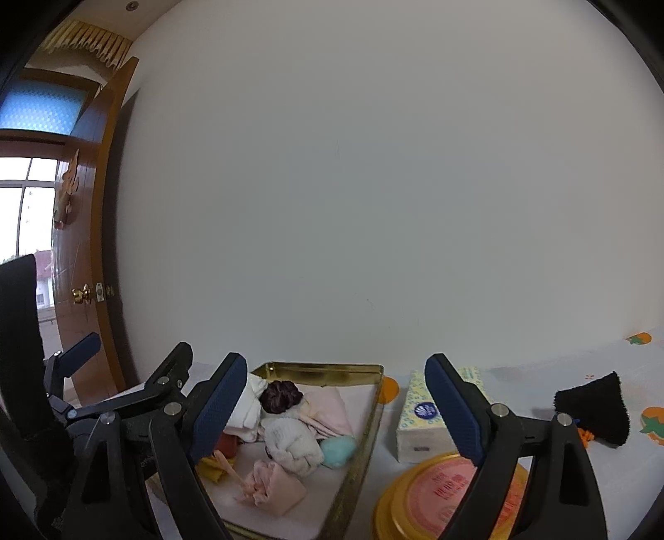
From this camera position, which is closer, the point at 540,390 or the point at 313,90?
the point at 540,390

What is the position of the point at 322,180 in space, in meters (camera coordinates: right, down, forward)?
(-0.021, -0.178, 0.408)

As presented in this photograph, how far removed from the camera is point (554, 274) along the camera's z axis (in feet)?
1.012

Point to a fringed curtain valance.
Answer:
(89,42)

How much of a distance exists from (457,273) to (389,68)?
389 millimetres

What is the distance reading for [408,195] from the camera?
1.211 feet

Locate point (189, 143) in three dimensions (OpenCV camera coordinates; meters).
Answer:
(-0.359, -0.352, 0.488)

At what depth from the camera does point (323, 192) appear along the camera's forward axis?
0.410 meters

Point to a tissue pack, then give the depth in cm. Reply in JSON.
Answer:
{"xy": [419, 428], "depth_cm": 19.4}

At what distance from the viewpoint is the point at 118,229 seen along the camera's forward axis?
62.6 cm

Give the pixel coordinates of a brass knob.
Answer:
[81,294]

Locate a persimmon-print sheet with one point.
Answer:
(623, 457)

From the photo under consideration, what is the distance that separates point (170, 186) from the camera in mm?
522

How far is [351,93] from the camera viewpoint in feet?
1.196

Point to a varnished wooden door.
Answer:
[81, 258]

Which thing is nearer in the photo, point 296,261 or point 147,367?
point 296,261

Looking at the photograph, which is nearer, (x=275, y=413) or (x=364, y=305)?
(x=275, y=413)

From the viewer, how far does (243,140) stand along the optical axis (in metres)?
0.442

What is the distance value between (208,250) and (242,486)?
1.527 feet

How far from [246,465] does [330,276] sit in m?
0.311

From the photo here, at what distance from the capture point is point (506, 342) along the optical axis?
1.145 feet

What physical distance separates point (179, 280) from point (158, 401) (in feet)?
1.767
